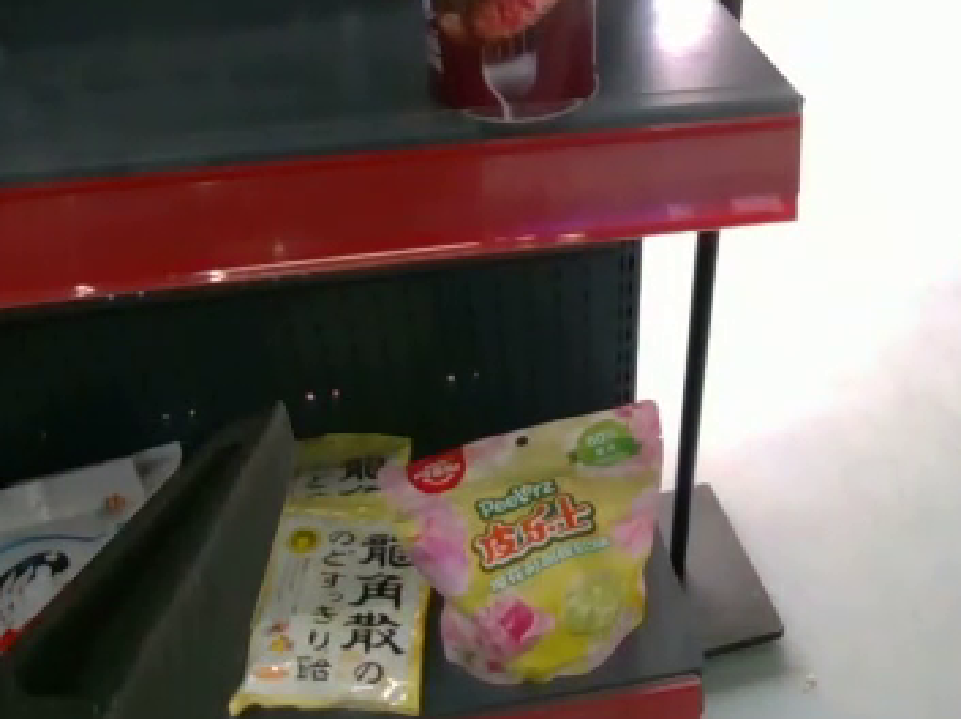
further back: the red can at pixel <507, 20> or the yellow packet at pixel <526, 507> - the yellow packet
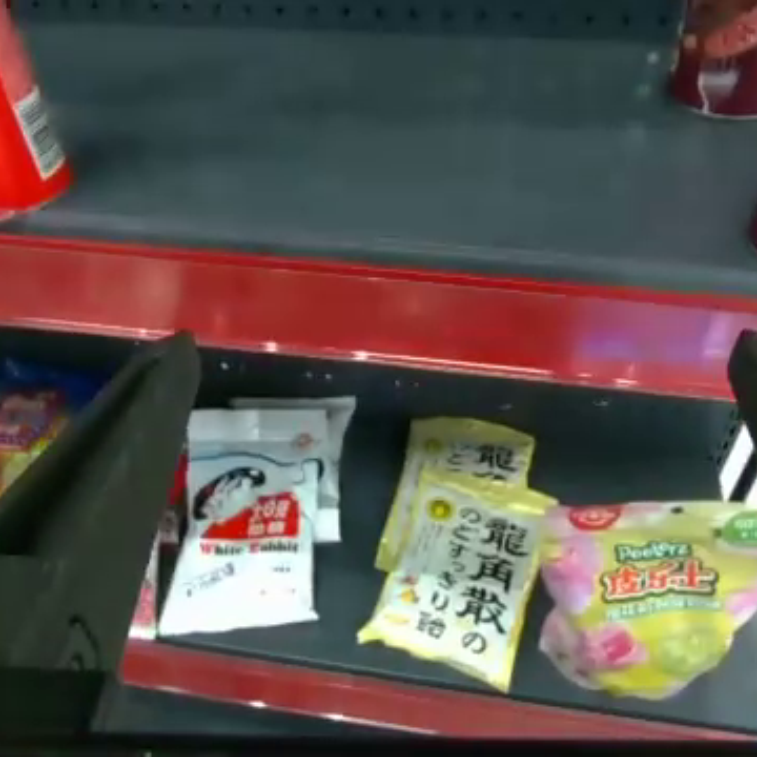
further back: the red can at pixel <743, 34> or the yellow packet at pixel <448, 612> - the yellow packet
